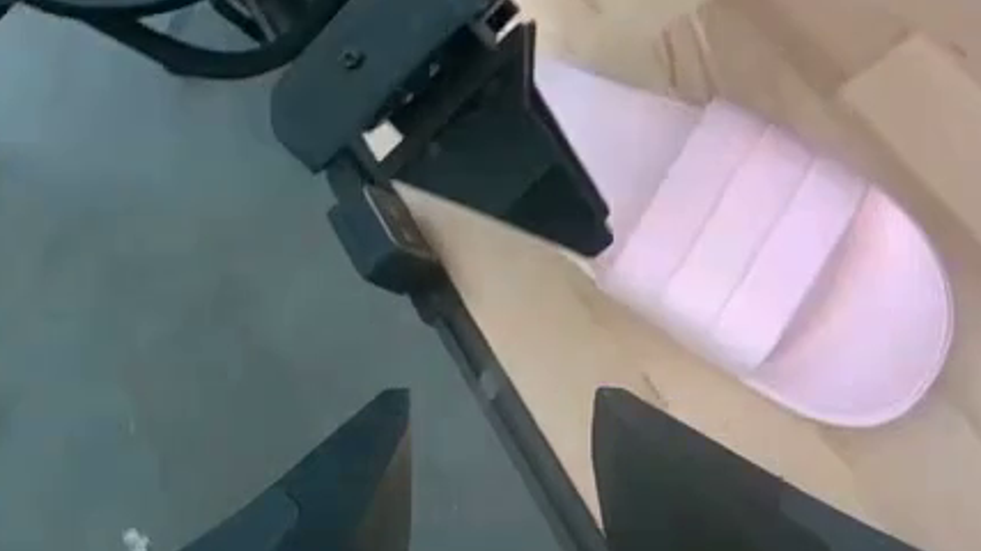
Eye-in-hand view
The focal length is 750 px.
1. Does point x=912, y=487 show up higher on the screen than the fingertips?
no
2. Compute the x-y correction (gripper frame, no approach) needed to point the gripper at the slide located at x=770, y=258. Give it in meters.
right 0.115 meters; down 0.035 meters
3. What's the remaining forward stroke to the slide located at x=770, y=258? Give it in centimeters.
17.6 centimeters
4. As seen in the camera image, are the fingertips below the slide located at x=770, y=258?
yes
